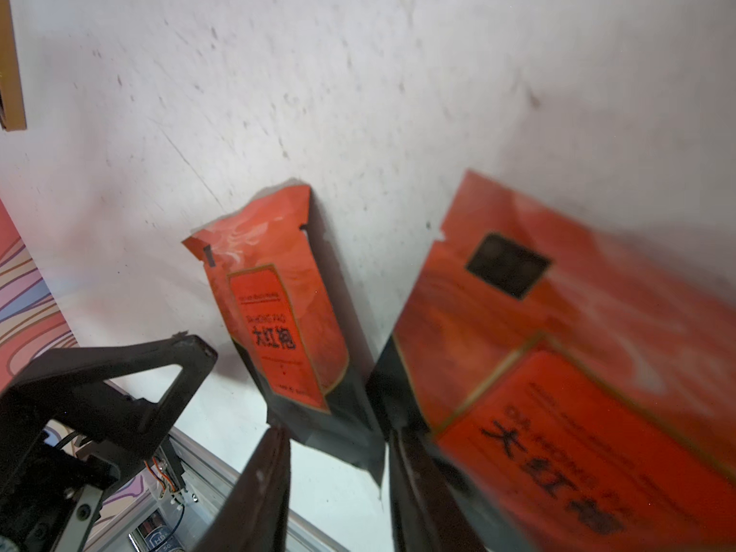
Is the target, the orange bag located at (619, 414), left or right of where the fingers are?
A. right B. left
A

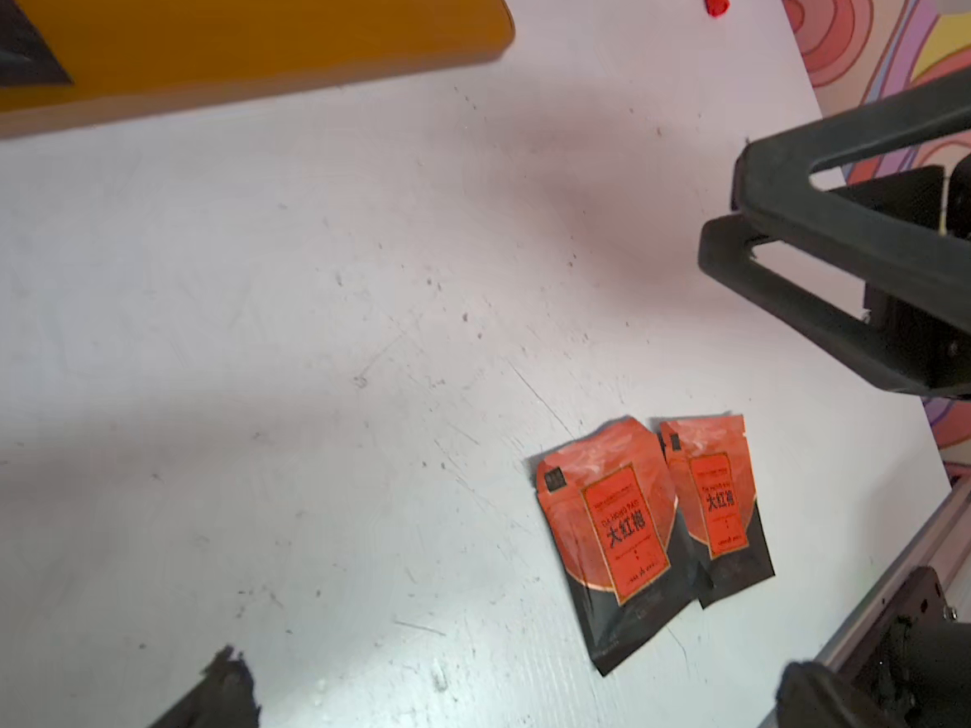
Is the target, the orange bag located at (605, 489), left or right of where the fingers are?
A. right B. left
A

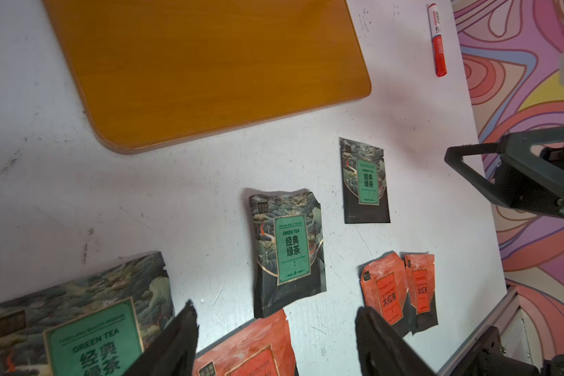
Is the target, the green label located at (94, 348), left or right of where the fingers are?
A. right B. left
B

